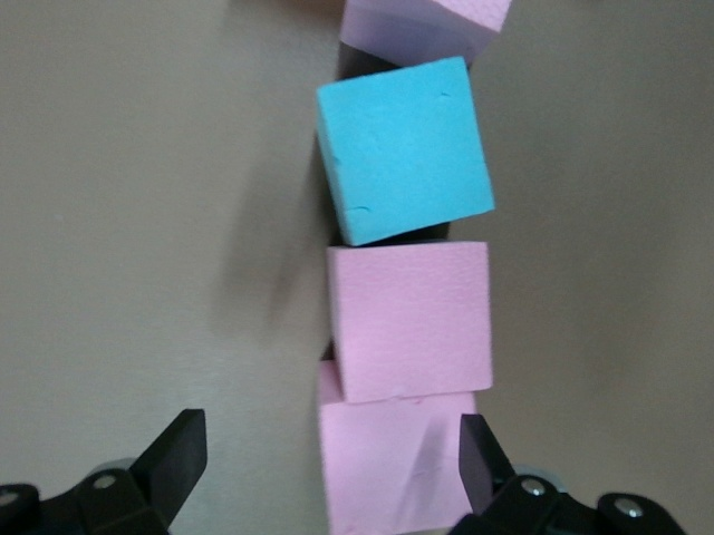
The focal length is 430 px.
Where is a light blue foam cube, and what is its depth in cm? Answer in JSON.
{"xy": [397, 130], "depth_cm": 16.6}
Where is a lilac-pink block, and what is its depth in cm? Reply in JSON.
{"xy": [409, 303], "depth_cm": 16.7}
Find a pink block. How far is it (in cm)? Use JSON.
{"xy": [391, 451], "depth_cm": 17.4}
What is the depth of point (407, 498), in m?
0.176
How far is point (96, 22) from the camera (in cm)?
20.4
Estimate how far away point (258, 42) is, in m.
0.213
